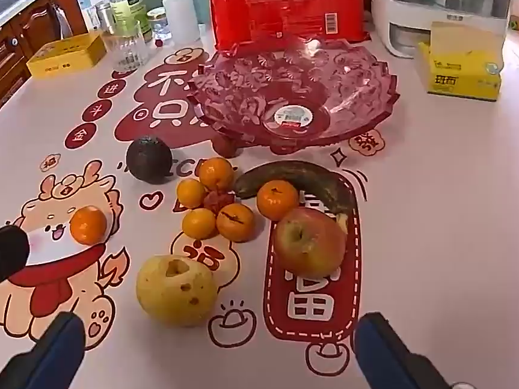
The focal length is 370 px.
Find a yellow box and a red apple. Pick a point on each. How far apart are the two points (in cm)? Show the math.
Yellow box: pixel (460, 61), depth ≈ 45.0 cm
Red apple: pixel (310, 240), depth ≈ 31.4 cm
Difference in the image plane ≈ 39.7 cm
Depth difference = 45.0 − 31.4 = 13.6 cm
Total distance = √(difference in the image plane² + depth difference²) = √(39.7² + 13.6²) = 42.0 cm
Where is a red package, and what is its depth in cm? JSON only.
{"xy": [316, 2], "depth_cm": 55.9}
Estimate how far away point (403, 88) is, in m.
0.51
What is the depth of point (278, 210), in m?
0.38
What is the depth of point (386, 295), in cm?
32.1
